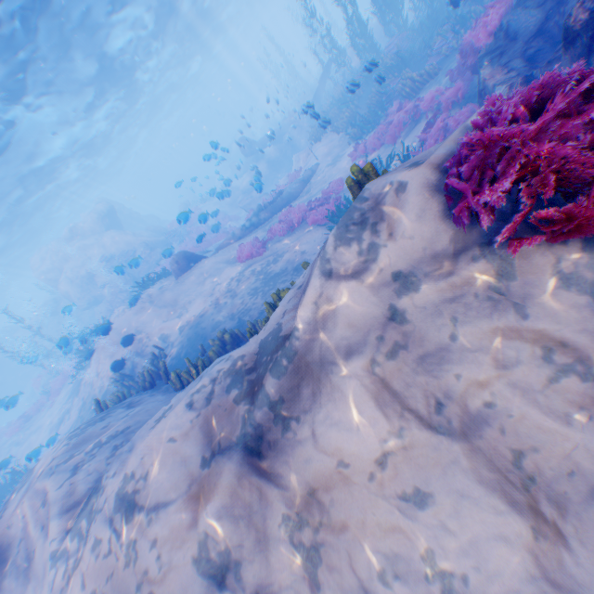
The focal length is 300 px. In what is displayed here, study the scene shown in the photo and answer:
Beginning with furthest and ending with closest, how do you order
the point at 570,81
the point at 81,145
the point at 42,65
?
the point at 81,145
the point at 42,65
the point at 570,81

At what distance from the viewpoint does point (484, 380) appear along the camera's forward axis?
2295 millimetres

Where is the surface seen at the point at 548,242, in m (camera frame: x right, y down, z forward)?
(1.91, -0.41, 2.26)

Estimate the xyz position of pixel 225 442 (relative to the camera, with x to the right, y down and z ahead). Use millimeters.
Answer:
(-772, 1559, 3188)

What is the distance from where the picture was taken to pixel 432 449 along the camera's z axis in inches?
92.2

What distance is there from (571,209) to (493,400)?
4.68 feet

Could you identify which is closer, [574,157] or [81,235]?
[574,157]

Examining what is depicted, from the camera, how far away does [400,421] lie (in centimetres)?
247

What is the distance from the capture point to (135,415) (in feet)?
21.0

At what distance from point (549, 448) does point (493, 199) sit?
5.87ft

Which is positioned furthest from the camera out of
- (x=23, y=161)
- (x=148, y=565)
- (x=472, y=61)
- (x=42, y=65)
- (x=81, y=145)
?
(x=81, y=145)

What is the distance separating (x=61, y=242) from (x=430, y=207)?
3536 cm

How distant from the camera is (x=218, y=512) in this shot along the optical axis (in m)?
2.88

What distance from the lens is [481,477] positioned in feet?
7.16

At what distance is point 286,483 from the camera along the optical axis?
8.99ft

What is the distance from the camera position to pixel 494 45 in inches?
289

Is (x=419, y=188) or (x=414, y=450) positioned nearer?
(x=414, y=450)

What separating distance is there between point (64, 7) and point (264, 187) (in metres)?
19.2

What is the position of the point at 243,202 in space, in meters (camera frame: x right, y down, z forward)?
(-3.94, -6.95, 21.92)

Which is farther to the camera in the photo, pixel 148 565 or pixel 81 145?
pixel 81 145

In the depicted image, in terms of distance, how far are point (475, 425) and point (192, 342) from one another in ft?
32.7

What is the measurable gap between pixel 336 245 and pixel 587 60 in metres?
5.20

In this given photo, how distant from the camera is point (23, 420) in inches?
803
